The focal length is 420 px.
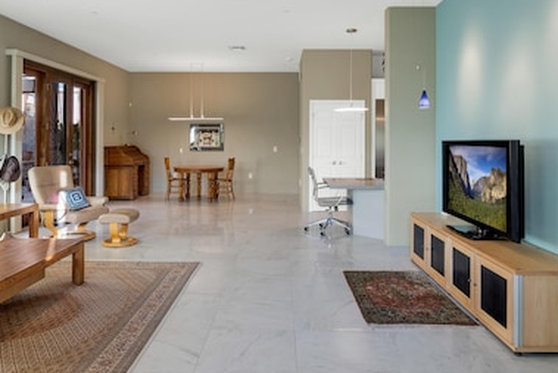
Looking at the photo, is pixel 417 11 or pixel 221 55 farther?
pixel 221 55

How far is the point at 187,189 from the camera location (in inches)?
361

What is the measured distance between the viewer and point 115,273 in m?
4.12

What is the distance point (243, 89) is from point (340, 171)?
136 inches

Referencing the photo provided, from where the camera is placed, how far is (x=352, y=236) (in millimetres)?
5690

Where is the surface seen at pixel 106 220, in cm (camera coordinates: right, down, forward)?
(-205, 38, 508)

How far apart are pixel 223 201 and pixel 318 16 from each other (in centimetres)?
468

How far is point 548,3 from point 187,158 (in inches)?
324

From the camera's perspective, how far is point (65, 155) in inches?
285

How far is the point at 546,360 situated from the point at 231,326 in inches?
76.2

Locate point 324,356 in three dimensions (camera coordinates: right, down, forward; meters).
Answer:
(0.27, 0.99, 2.65)

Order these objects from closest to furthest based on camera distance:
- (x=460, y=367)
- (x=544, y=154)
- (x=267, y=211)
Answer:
(x=460, y=367) → (x=544, y=154) → (x=267, y=211)

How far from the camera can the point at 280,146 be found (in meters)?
9.89

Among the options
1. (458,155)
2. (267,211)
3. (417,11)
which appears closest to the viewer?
(458,155)

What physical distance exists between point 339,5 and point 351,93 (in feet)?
8.73

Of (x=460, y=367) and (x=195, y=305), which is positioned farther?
(x=195, y=305)

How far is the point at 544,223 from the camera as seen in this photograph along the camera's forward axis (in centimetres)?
310

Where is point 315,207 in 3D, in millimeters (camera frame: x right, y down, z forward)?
(654, 334, 7695)

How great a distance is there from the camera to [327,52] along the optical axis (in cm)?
728

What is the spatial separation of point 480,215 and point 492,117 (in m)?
0.94

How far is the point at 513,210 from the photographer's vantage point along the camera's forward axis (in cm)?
303

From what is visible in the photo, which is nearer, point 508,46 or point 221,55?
point 508,46

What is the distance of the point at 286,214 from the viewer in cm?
737
